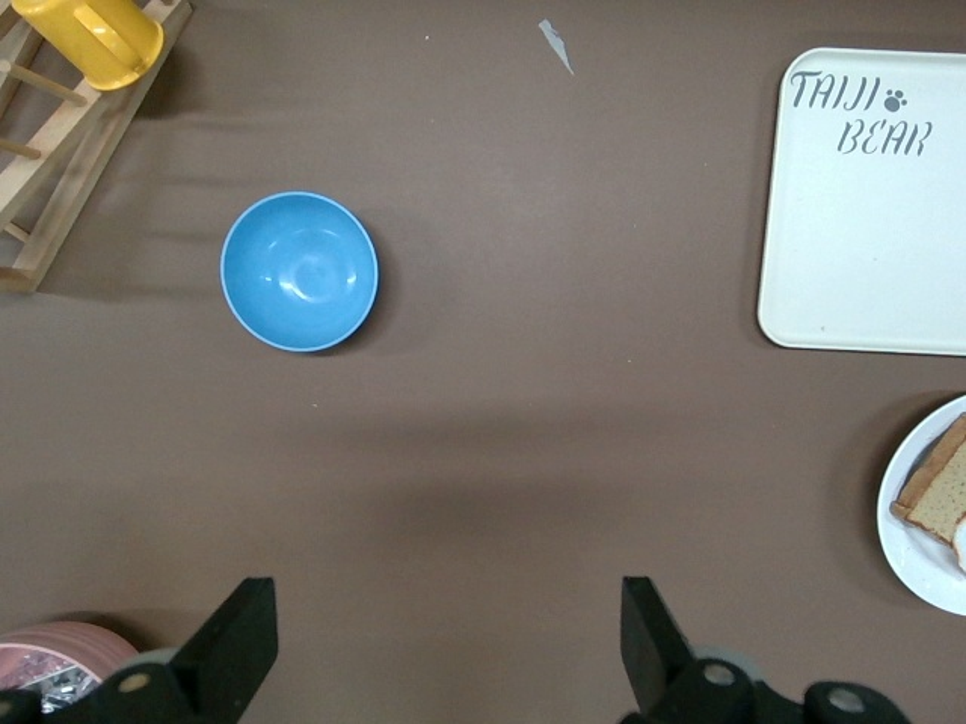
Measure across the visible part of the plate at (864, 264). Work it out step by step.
Physical size ≈ 26.7 cm
Edges: (861, 350), (873, 50)
Apparent size = √((873 − 861)² + (350 − 50)²) = 300 px
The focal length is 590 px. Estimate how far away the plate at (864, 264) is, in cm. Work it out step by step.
Distance from the camera = focal length × physical size / apparent size = 590 × 26.7 / 300 = 52.5 cm
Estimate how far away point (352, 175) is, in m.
0.528
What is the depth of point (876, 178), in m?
0.527
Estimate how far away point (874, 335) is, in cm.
54.3
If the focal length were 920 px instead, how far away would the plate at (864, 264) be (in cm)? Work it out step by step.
Distance from the camera = focal length × physical size / apparent size = 920 × 26.7 / 300 = 81.9 cm
